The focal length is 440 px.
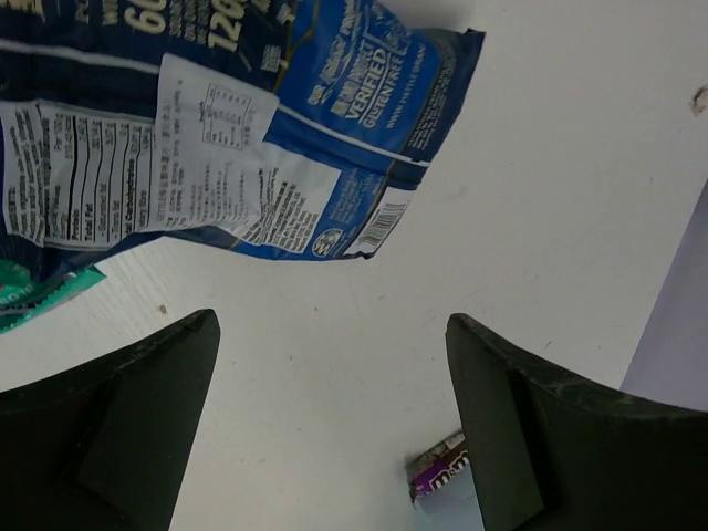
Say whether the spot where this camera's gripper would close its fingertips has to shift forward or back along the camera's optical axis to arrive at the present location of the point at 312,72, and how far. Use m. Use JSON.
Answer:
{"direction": "forward", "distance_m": 0.023}

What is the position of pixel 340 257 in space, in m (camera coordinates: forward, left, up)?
(0.252, 0.003, 0.007)

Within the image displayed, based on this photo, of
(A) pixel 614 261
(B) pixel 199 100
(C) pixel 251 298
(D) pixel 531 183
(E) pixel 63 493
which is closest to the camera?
(E) pixel 63 493

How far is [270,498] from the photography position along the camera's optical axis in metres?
0.439

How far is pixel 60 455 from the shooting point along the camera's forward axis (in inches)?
2.72

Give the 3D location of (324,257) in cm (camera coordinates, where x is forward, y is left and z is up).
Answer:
(24.3, 1.2, 0.7)

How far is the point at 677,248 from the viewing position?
483 millimetres

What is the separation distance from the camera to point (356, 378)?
0.380m

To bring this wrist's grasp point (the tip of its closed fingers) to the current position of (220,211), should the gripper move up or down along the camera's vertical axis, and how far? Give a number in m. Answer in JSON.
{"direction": "up", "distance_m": 0.041}

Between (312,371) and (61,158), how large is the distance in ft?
0.813

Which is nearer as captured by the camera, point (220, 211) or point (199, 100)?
point (199, 100)

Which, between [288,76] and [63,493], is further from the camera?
[288,76]

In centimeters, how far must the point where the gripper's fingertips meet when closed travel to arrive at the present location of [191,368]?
4.8

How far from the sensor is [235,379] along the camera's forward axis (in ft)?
1.053

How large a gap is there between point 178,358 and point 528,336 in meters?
0.422

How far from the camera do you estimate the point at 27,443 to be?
6.2cm

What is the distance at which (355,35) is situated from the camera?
0.548ft

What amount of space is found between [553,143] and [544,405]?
29.2 cm

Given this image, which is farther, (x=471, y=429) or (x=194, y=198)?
(x=194, y=198)

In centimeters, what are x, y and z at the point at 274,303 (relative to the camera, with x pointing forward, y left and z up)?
(29.4, 4.8, -2.3)

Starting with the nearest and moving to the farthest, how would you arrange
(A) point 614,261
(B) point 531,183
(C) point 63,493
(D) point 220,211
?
(C) point 63,493 → (D) point 220,211 → (B) point 531,183 → (A) point 614,261

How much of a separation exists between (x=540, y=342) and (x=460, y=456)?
0.533ft

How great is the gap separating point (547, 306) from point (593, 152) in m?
0.167

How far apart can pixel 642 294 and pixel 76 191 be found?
0.581 meters

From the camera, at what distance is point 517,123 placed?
28.9 centimetres

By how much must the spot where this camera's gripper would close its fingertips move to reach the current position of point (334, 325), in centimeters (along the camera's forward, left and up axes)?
(18.1, 0.3, -2.6)

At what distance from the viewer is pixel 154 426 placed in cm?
10.1
